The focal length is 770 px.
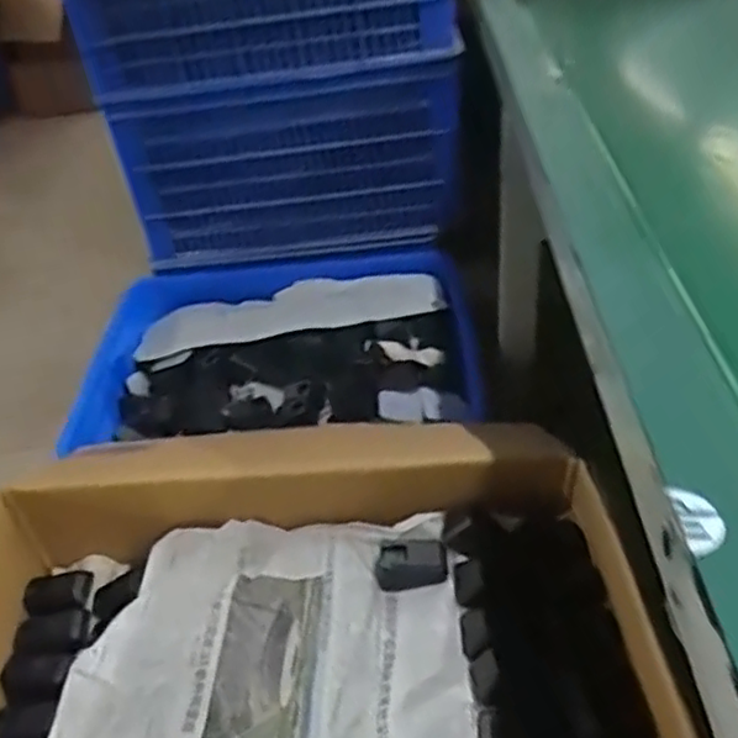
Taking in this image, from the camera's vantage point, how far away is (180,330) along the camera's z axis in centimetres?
128.2

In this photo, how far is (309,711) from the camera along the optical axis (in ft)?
2.15

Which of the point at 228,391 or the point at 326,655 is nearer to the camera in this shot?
the point at 326,655

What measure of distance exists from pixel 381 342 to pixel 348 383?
0.09m

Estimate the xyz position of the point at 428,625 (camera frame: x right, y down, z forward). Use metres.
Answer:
(0.055, 0.236, 0.708)

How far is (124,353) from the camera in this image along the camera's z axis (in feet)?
4.14

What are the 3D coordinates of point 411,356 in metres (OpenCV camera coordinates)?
(0.065, -0.020, 1.177)

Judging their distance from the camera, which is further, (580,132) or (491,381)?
(491,381)

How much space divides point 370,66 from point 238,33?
199 millimetres

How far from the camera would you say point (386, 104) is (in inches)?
47.21

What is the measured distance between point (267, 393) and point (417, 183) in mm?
437

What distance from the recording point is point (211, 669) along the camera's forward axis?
2.243 ft

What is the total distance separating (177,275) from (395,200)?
0.41 meters

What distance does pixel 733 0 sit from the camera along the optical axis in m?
1.33

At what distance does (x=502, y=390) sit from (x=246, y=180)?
1.793 ft

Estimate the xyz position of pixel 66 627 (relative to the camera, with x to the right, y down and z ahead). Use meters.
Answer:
(-0.303, 0.258, 0.766)

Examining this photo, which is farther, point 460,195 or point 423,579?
point 460,195

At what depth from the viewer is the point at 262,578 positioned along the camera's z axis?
29.52 inches

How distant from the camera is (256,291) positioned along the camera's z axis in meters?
1.40

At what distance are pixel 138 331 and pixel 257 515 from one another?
2.054 feet

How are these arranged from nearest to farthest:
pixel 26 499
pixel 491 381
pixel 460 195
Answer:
1. pixel 26 499
2. pixel 491 381
3. pixel 460 195

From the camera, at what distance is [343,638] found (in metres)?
0.70

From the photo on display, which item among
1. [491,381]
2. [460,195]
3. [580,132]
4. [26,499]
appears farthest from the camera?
[460,195]
